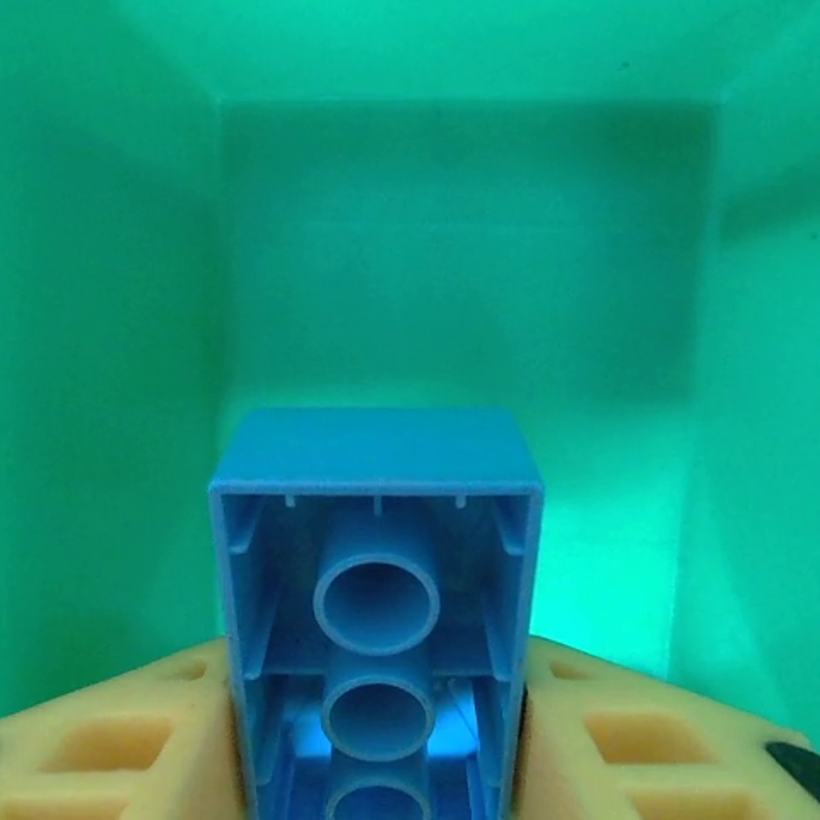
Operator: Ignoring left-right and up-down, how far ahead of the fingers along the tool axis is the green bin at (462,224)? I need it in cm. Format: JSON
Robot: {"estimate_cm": 6.9}
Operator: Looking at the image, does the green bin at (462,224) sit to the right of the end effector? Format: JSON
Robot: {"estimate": true}
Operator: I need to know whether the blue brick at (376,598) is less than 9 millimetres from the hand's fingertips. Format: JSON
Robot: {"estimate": false}
